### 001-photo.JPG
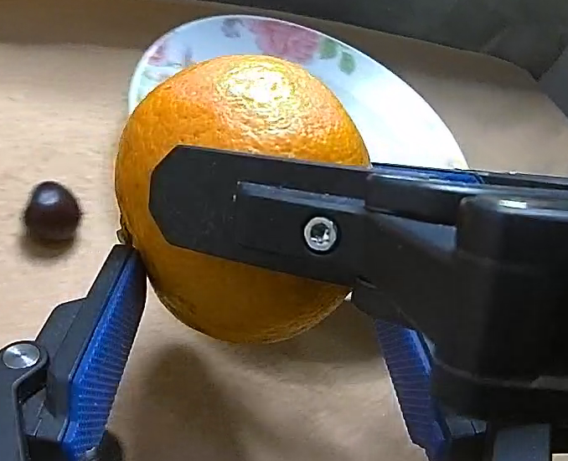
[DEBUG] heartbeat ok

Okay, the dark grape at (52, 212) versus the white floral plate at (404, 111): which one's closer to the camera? the dark grape
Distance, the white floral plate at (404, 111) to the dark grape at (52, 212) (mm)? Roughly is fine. approximately 202 millimeters
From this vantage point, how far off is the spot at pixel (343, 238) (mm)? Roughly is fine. approximately 70 millimeters
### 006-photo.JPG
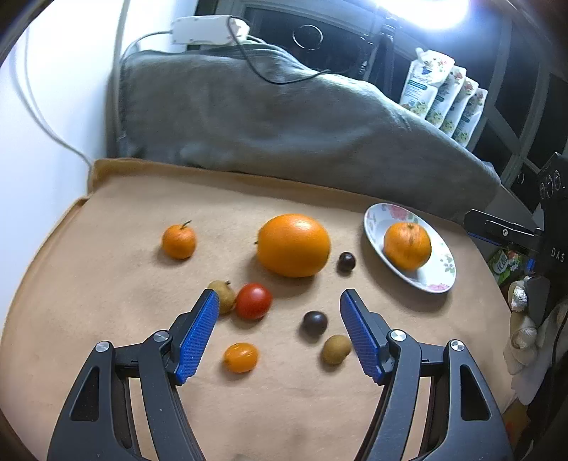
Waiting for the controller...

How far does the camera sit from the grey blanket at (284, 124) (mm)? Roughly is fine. approximately 267 millimeters
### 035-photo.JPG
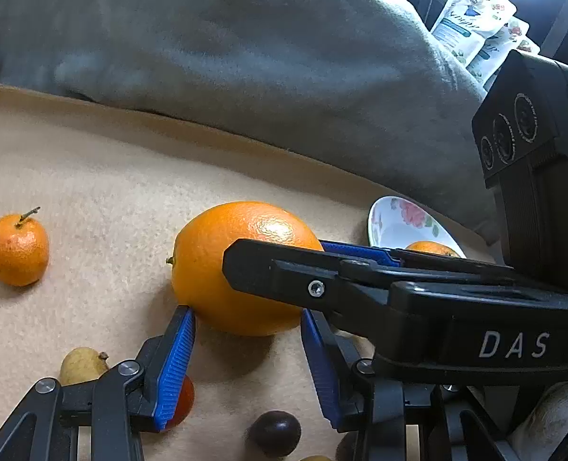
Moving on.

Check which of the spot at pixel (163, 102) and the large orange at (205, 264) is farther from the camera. the spot at pixel (163, 102)
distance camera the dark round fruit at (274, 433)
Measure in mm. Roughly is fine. approximately 108 millimeters
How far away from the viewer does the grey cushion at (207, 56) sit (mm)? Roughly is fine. approximately 173 millimeters
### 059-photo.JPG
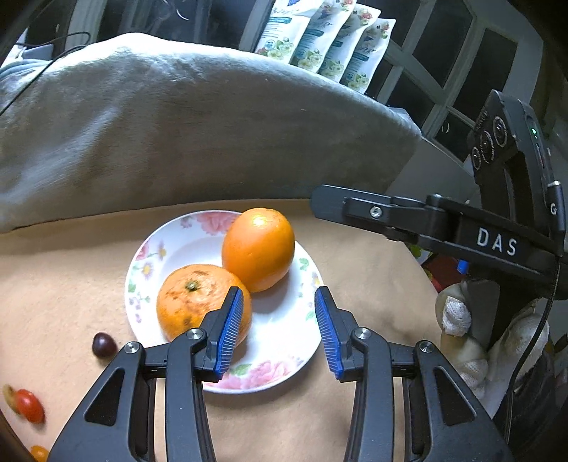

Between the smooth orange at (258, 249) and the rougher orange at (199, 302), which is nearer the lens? the rougher orange
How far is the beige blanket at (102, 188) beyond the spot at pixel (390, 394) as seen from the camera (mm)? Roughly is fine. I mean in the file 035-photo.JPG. approximately 92 millimeters
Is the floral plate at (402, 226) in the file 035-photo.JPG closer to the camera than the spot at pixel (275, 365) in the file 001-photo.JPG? nope
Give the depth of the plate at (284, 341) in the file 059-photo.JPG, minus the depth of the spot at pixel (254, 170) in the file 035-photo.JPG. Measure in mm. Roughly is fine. -70 millimeters
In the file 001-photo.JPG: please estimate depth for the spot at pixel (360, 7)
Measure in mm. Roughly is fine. approximately 328 millimeters
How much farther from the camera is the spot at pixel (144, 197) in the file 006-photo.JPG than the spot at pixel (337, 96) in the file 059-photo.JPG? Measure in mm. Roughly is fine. 50 millimeters
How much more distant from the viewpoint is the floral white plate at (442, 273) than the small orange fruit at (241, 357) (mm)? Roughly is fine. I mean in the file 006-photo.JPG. approximately 125 millimeters
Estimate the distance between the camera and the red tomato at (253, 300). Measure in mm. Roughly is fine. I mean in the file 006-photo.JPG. approximately 176 millimeters
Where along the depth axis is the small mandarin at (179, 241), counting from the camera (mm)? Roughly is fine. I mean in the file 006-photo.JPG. approximately 197 millimeters
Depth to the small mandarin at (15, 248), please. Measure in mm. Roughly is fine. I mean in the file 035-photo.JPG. approximately 89 millimeters
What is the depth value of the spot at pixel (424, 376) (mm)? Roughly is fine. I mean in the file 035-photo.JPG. approximately 53 millimeters
